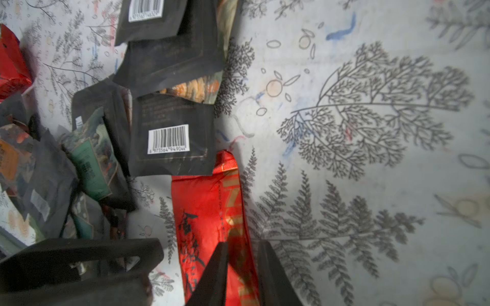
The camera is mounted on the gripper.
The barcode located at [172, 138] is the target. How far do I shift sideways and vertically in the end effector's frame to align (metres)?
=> Left 0.048 m, up 0.045 m
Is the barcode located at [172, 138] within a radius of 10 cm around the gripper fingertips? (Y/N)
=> Y
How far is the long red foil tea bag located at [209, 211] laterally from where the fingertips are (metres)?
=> Left 0.021 m
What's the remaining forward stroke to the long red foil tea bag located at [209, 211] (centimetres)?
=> 1.7 cm
